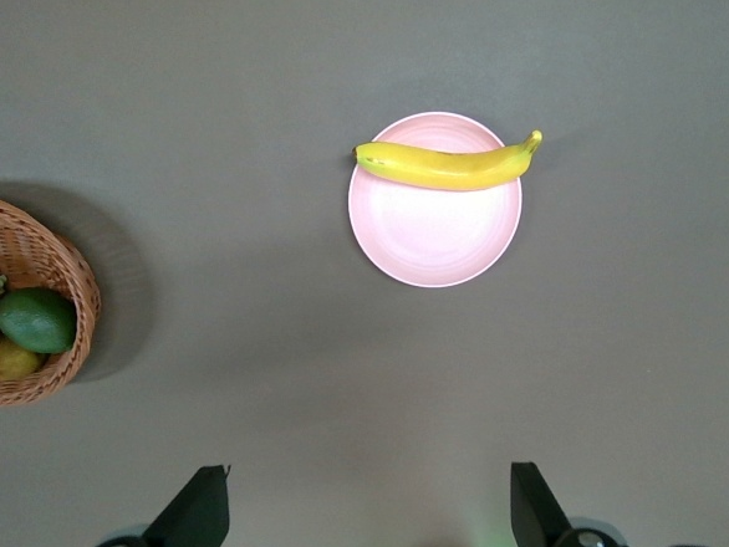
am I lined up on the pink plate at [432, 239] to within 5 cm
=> Nope.
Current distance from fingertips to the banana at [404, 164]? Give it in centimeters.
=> 40.1 cm.
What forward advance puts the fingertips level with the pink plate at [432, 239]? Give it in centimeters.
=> 42.1 cm.
